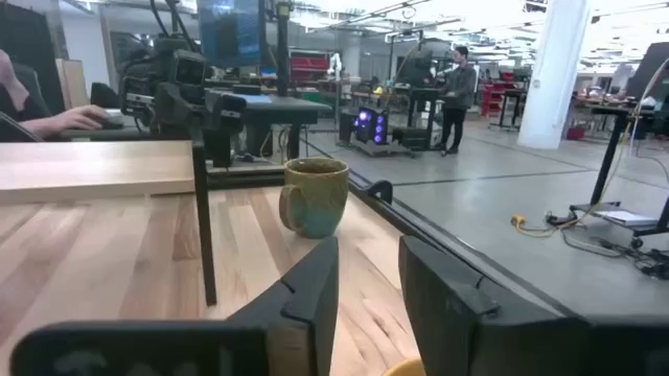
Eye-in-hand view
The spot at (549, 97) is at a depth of fourteen feet.
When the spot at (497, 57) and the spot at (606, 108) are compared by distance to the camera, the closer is the spot at (606, 108).
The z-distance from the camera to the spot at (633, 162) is thirteen feet.
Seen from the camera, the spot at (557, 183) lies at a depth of eleven feet.
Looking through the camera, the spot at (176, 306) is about one foot away.
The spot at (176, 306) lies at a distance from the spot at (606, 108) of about nine feet.
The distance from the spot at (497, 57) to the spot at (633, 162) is seven feet.
